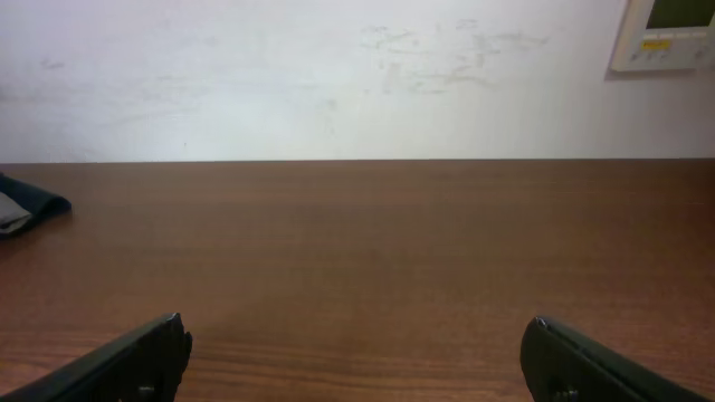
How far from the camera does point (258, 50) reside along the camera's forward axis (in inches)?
21.88

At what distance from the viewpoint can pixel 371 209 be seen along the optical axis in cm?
48.4

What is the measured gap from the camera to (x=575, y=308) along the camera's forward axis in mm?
322

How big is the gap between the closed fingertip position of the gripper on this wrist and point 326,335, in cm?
22.8

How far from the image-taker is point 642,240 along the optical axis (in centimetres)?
40.3

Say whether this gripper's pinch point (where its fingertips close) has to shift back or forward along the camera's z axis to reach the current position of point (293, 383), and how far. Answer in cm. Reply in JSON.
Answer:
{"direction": "forward", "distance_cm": 17.5}

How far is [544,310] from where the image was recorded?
0.32 m

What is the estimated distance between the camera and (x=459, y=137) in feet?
1.97

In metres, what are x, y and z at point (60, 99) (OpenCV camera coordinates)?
(-0.501, -0.171, 0.613)

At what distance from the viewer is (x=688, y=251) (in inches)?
15.07

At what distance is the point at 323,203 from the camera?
504mm

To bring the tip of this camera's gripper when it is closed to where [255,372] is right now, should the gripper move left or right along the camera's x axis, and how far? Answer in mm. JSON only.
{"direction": "left", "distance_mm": 76}

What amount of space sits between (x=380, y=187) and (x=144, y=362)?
0.47 m

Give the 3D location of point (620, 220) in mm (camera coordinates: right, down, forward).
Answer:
(325, 25, 438)

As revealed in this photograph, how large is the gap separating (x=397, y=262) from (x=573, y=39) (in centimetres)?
42.5

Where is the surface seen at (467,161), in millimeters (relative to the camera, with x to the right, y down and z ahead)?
(189, -64, 606)

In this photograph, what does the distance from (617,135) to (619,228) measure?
0.24 meters

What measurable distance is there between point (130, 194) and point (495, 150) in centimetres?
58.5

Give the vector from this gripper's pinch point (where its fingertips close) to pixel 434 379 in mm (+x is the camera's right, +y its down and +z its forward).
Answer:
(60, 99, 174)

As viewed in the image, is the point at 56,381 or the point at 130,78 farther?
the point at 130,78

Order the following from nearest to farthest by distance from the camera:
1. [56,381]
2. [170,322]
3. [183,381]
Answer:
[56,381]
[170,322]
[183,381]

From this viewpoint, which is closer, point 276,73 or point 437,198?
point 437,198

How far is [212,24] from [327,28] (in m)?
0.17

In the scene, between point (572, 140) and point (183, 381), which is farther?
point (572, 140)

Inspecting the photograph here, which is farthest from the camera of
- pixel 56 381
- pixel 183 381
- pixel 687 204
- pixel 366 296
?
pixel 687 204

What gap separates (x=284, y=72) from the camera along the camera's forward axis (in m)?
0.57

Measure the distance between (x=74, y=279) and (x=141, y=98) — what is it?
34.2cm
